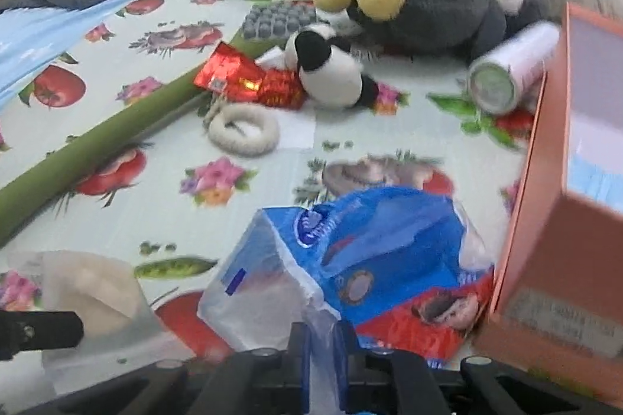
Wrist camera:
Depth comparison between the orange box near (599, 295) and the little panda toy near (333, 78): which is farther? -> The little panda toy is deeper.
the little panda toy near (333, 78) how wide -> 5.1 centimeters or so.
how far is it the orange box near (599, 295) to the little panda toy near (333, 78) -> ~27.5 centimeters
